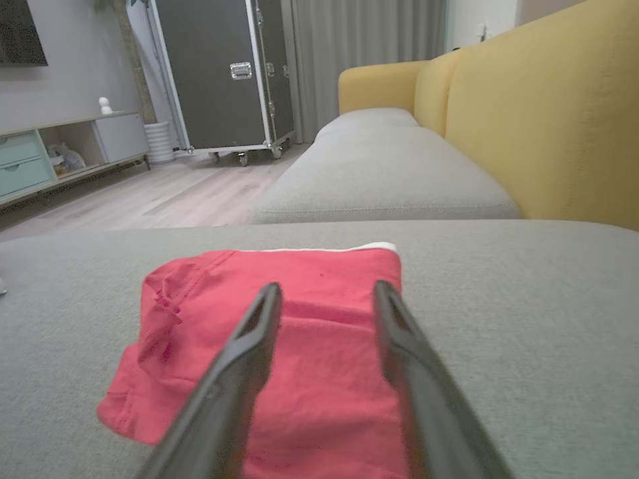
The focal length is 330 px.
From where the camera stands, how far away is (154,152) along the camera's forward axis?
319.1 cm

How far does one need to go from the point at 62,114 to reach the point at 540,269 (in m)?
3.27

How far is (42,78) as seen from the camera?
94.07 inches

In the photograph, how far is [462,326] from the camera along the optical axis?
25.3cm

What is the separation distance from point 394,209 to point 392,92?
2.30 meters

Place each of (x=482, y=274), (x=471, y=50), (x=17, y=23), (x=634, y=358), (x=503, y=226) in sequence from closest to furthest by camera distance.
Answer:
(x=634, y=358)
(x=482, y=274)
(x=503, y=226)
(x=471, y=50)
(x=17, y=23)

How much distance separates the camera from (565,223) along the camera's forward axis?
0.43 m

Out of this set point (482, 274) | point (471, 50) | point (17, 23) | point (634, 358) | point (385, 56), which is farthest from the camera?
point (385, 56)

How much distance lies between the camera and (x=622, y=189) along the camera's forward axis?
525 millimetres

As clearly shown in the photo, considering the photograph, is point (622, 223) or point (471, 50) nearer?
point (622, 223)

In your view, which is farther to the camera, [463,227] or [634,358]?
[463,227]

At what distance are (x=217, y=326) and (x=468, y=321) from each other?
193 mm

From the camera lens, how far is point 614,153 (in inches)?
20.10

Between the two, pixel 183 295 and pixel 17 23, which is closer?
pixel 183 295

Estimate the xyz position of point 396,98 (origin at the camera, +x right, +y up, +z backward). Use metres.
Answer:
(0.601, 1.096, -2.645)

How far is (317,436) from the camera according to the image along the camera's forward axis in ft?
0.55

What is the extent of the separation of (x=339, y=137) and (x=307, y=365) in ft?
4.12

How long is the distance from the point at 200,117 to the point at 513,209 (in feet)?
8.51

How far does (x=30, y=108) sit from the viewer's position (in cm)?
230.5

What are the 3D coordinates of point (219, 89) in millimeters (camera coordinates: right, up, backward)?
(-755, 1135, -2581)

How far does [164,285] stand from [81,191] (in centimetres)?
286.6

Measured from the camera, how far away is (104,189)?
2.50 m

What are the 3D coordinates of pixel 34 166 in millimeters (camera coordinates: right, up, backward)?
(-1723, 441, -1986)
